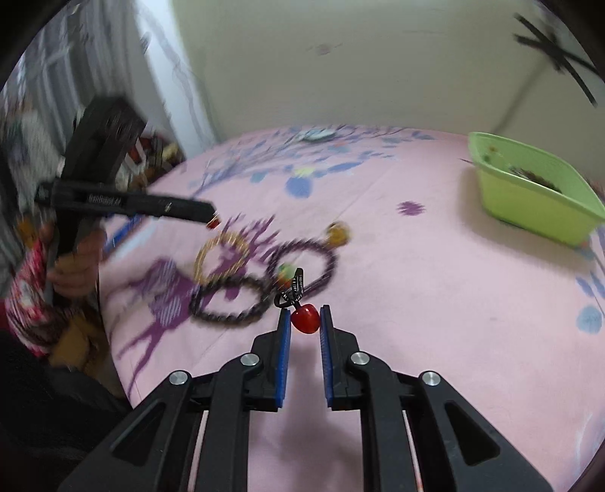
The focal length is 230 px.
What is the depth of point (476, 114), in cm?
29.1
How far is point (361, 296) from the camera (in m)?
0.153
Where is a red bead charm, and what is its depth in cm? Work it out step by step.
Pixel: (304, 321)
Opposite edges: (303, 305), (308, 334)
Size in pixels = √((308 − 303)² + (334 − 305)²) = 29 px
Actual size ≈ 1.6 cm
Depth = focal length × actual size / size in pixels = 230 × 1.6 / 29 = 12.7 cm
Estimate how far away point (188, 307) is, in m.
0.181
